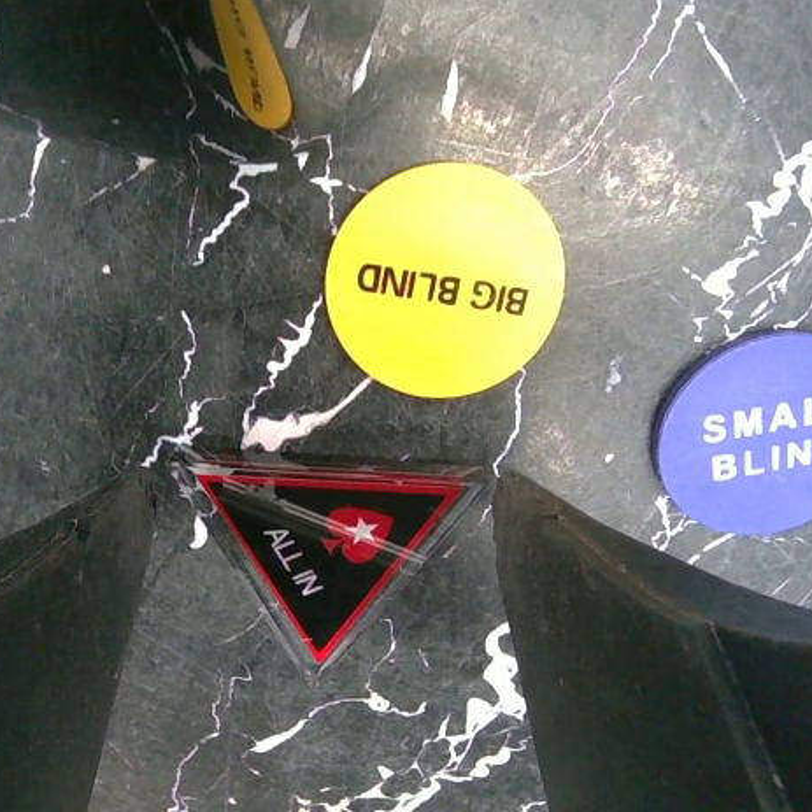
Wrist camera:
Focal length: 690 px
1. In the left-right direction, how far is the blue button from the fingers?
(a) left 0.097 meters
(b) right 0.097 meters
b
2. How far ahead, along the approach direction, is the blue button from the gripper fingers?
0.008 meters
